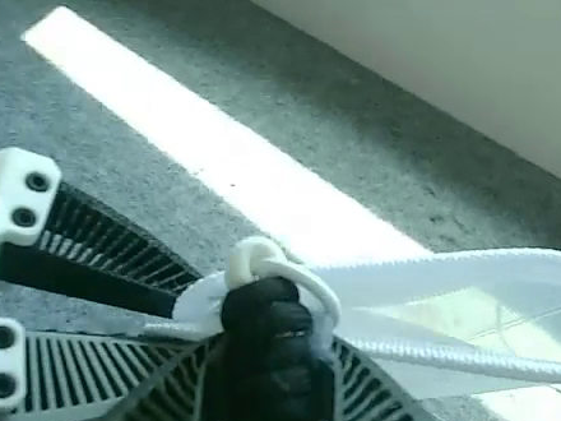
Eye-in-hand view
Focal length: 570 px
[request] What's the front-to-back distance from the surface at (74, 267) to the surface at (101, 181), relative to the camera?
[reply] 25.6 cm
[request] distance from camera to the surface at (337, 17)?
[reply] 59.3 cm
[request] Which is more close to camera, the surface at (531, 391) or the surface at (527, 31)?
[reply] the surface at (531, 391)
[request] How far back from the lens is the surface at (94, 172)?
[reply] 43.0 cm
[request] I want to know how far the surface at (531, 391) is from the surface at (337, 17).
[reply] 40.5 cm
